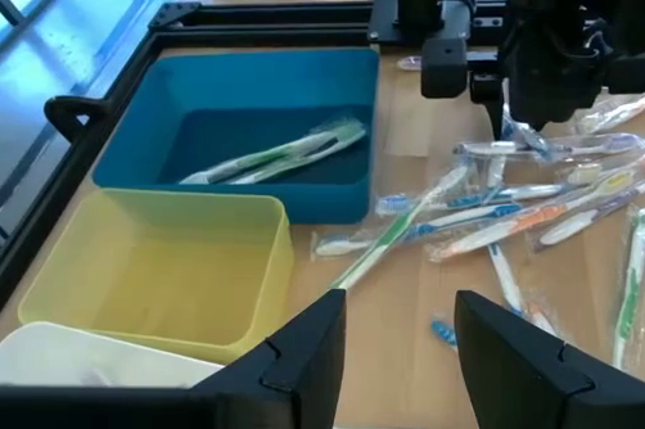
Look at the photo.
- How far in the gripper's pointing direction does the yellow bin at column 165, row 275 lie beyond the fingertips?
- 251 millimeters ahead.
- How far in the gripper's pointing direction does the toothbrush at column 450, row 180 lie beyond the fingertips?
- 274 millimeters ahead.
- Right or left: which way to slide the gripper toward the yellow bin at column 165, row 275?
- The yellow bin at column 165, row 275? left.
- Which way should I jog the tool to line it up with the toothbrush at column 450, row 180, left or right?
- Right, no doubt.
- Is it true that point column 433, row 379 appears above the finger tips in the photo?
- No.
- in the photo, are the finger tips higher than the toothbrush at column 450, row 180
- No.
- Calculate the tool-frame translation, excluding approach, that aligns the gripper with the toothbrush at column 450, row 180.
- Shift 69 millimeters right and 26 millimeters down.
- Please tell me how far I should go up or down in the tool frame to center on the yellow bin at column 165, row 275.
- Move the gripper 111 millimeters down.
